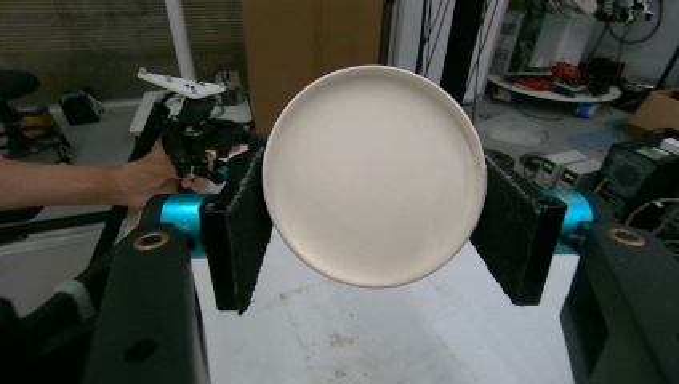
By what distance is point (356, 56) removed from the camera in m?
1.946

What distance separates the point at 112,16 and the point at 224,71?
28.39 inches

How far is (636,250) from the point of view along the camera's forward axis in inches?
2.52

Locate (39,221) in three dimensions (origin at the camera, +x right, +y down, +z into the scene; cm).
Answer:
(-119.1, 12.0, 137.0)

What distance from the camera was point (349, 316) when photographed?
1.107 ft

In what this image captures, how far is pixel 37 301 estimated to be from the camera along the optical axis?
1120 mm

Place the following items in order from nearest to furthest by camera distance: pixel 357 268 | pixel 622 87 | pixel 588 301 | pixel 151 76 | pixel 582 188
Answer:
1. pixel 588 301
2. pixel 357 268
3. pixel 151 76
4. pixel 582 188
5. pixel 622 87

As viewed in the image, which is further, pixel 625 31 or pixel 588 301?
pixel 625 31

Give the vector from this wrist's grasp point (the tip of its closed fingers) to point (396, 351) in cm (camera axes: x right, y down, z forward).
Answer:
(4.2, 13.6, 19.6)

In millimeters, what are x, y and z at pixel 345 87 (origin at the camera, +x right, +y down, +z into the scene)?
(2, -29, 96)

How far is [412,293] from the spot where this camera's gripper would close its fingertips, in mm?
276

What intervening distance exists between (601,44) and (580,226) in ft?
12.501

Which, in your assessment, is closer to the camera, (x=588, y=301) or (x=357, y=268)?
(x=588, y=301)

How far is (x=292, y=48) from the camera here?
5.910ft

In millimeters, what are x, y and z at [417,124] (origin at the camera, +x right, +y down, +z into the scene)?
(21, -18, 96)

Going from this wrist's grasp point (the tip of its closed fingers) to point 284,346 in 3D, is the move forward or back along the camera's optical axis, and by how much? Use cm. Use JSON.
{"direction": "forward", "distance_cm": 19.8}

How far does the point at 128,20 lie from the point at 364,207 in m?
2.729

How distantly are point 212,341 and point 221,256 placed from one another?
0.279 meters

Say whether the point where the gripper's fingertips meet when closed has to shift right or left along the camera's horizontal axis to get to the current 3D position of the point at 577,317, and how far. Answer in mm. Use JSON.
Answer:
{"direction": "right", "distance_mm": 40}

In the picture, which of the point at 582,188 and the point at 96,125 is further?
the point at 96,125

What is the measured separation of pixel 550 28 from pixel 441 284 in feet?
10.252

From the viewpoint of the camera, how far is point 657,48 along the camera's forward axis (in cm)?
263.3

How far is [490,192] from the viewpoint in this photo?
0.299 ft

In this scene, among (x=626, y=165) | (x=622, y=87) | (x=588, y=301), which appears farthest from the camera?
(x=622, y=87)

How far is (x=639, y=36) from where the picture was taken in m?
2.705

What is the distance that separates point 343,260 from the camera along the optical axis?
0.093 meters

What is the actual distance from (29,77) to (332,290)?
1900 millimetres
